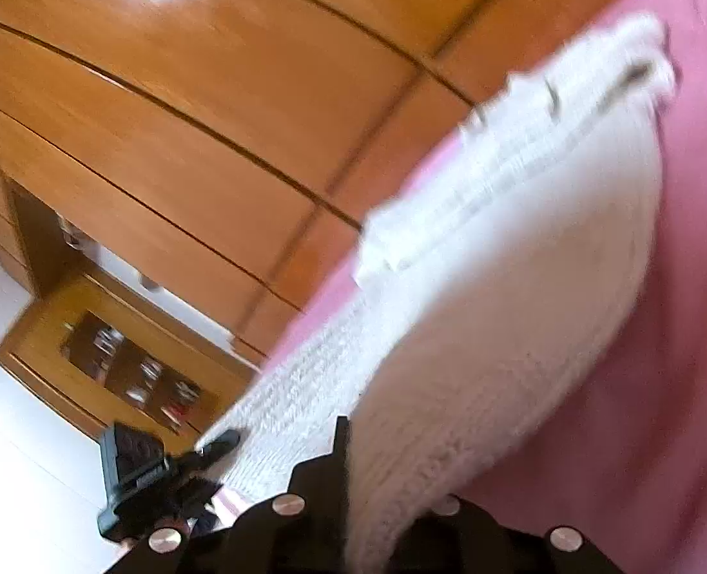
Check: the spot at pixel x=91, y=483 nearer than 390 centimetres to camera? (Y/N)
Y
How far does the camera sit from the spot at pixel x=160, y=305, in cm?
253 centimetres
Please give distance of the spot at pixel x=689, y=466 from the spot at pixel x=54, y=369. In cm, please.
284 centimetres
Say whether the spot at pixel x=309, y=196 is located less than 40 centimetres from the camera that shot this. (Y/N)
N
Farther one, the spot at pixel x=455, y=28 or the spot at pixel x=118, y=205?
the spot at pixel x=118, y=205
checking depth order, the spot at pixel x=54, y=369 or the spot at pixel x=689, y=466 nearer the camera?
the spot at pixel x=689, y=466
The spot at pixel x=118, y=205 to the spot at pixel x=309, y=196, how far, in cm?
63 centimetres
